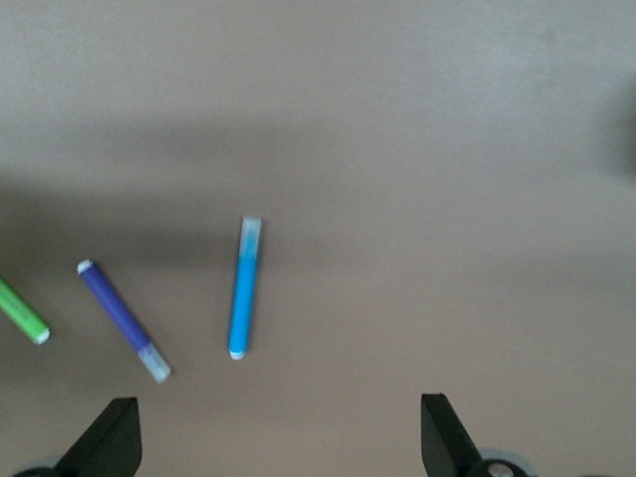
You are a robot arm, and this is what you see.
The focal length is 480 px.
real distance the spot at pixel (247, 227) to the spot at pixel (259, 358) (centimetres): 12.9
the spot at pixel (259, 358) distance from lens (centimetres): 45.1
the spot at pixel (69, 59) vs the spot at pixel (482, 436) farther: spot at pixel (482, 436)
depth reading for the spot at pixel (239, 316) (centimetres): 43.0
estimated depth of the spot at pixel (528, 194) (centimetres): 39.3
range to the spot at pixel (247, 227) (centimetres): 41.2
sensor-to-spot at pixel (576, 134) distance (centimetres): 37.8
